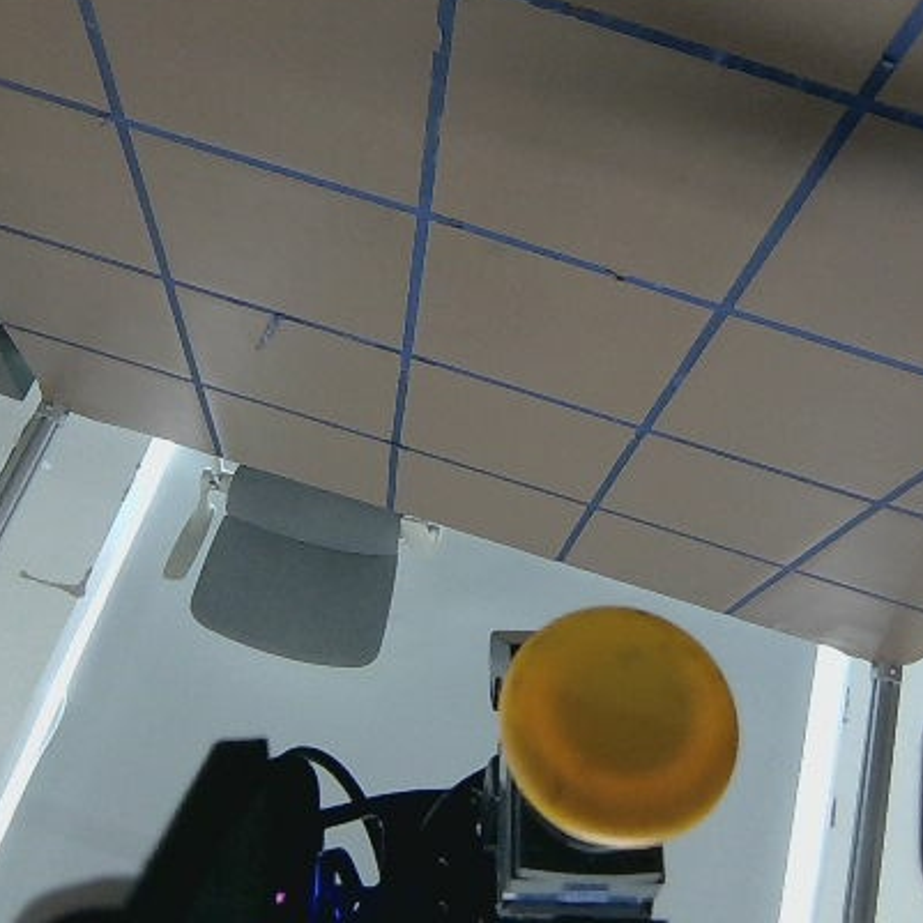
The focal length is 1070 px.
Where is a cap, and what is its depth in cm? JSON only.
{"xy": [620, 719], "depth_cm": 18.2}
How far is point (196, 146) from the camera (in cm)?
81.1
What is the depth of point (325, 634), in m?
2.17
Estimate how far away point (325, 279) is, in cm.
93.7
